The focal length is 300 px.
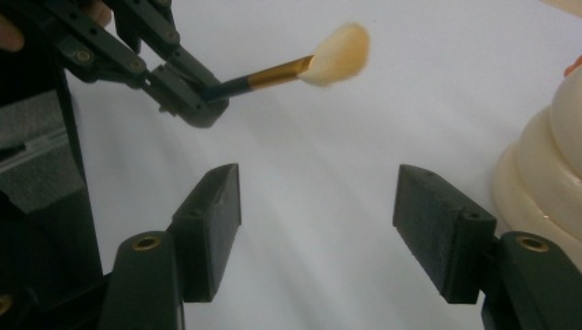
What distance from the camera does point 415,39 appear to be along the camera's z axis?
315 millimetres

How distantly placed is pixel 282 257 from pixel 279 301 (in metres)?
0.028

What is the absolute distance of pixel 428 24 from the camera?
32.8cm

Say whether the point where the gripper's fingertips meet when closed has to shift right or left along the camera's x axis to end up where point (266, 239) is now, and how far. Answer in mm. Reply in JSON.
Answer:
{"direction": "left", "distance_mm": 25}

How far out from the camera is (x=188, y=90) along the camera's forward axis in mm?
161

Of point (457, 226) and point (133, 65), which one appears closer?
point (457, 226)

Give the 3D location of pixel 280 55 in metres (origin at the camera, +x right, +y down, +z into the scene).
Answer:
(-0.010, -0.117, 0.319)

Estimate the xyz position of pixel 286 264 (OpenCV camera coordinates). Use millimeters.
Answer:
(-3, 66, 198)

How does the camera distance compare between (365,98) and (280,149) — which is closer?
(280,149)

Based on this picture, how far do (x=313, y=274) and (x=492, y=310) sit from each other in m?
0.136

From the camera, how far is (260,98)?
0.287 m

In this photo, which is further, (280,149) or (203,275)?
(280,149)

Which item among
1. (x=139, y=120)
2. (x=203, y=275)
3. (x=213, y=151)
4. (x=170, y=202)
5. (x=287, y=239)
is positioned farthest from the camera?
(x=139, y=120)

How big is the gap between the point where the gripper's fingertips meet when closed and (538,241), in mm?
67

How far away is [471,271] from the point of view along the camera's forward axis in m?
0.071

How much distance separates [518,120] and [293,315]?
0.237 meters

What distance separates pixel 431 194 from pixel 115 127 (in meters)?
0.291

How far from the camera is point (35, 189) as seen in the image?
1.076 meters

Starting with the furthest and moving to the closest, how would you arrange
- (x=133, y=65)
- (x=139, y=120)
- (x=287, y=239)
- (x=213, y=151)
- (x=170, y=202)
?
1. (x=139, y=120)
2. (x=213, y=151)
3. (x=170, y=202)
4. (x=287, y=239)
5. (x=133, y=65)

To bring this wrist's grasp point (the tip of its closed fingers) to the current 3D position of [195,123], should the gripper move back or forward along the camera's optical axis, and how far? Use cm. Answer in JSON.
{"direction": "forward", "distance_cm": 5.6}

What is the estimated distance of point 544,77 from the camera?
26.9 cm

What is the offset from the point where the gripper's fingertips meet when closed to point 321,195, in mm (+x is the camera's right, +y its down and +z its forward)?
(15, 17, 112)

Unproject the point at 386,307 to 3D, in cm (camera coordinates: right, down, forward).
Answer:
(5.8, 8.6, 17.9)

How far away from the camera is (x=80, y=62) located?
140 millimetres

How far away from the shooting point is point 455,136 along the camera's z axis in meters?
0.243

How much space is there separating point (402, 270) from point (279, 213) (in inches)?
3.57

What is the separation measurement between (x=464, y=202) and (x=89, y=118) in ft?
1.082
